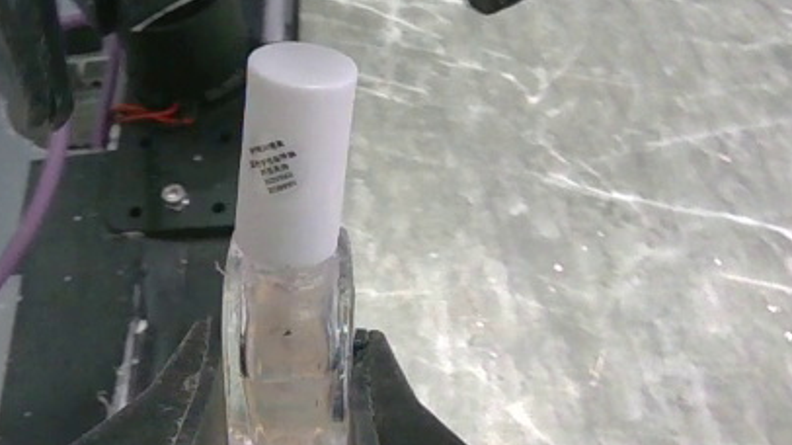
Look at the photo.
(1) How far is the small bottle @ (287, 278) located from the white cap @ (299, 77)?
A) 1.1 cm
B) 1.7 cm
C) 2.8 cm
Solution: C
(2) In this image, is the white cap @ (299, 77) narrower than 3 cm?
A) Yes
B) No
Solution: A
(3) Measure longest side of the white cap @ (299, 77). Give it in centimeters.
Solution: 2.9 cm.
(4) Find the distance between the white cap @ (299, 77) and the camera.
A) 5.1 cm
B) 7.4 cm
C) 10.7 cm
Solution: C
